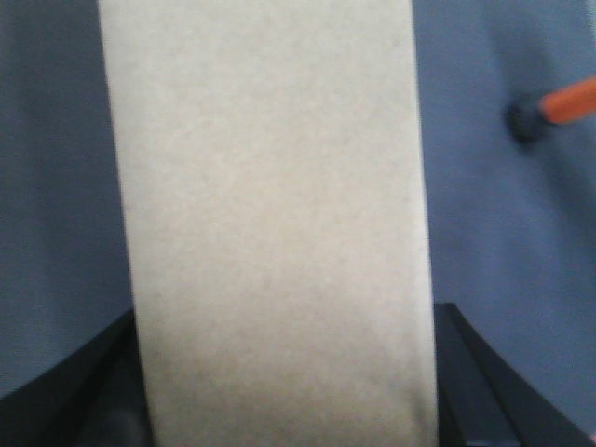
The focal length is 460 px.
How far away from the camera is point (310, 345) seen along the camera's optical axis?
78mm

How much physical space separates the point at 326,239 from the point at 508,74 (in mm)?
517

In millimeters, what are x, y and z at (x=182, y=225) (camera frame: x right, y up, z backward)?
(-18, -4, -78)

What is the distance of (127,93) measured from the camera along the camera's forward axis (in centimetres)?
7.9

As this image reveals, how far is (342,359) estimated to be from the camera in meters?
0.078

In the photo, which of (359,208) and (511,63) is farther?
(511,63)

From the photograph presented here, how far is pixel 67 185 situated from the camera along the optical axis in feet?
0.899

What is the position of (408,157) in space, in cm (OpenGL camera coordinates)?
(2.1, 0.8, -7.9)

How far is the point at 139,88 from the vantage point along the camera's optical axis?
0.256 ft

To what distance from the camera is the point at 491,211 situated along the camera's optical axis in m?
0.452

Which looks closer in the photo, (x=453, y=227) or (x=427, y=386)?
(x=427, y=386)

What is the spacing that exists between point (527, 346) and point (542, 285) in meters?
0.062

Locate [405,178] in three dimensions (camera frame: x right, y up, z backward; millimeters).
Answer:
(20, 4, -79)

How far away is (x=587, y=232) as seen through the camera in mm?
518

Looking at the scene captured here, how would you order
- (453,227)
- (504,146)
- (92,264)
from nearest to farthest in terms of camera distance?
1. (92,264)
2. (453,227)
3. (504,146)

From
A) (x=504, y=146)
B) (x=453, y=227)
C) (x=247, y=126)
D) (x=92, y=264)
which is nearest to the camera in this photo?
(x=247, y=126)

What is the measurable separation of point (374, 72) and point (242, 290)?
0.043 m

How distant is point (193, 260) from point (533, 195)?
48.1cm

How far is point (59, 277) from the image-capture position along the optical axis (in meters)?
0.261

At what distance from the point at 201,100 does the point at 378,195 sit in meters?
0.034

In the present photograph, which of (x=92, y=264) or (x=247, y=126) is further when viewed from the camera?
(x=92, y=264)

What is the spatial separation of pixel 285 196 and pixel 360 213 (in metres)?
0.013

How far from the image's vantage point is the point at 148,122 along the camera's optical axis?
7.8 centimetres
